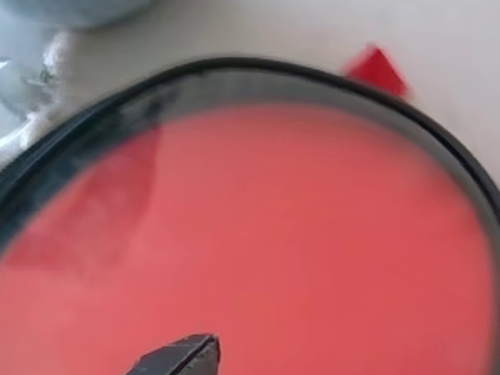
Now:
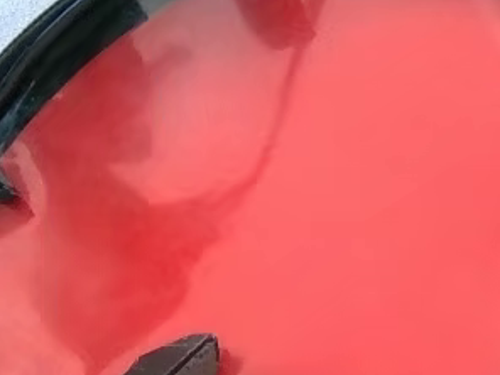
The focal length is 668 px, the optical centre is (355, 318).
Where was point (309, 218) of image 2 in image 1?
[220, 323]
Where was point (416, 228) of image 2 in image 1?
[295, 324]
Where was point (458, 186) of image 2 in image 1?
[325, 291]
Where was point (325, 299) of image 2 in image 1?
out of view
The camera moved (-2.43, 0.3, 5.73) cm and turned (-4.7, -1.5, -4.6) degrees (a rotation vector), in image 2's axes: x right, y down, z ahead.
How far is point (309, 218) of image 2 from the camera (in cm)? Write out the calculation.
In image 1: (220, 323)
Lens distortion: small
Corrected for the turn = (220, 323) rotated by (4.7, 1.5, 4.6) degrees = (240, 258)
Parallax in x = 240 - 309 = -69 px
Pixels from centre = 240 - 355 = -115 px
Depth = (focal length * move right - pixels from centre * move ahead) / parallax = (668 * (-2.43) - (-115) * 5.73) / (-69) = (-1623.24 - (-658.95)) / (-69) = -964.29 / (-69) = 14.0 cm
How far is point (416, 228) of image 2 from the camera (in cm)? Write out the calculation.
In image 1: (295, 324)
Lens distortion: small
Corrected for the turn = (295, 324) rotated by (4.7, 1.5, 4.6) degrees = (314, 265)
Parallax in x = 314 - 416 = -102 px
Pixels from centre = 314 - 355 = -41 px
Depth = (focal length * move right - pixels from centre * move ahead) / parallax = (668 * (-2.43) - (-41) * 5.73) / (-102) = (-1623.24 - (-234.93)) / (-102) = -1388.31 / (-102) = 13.6 cm
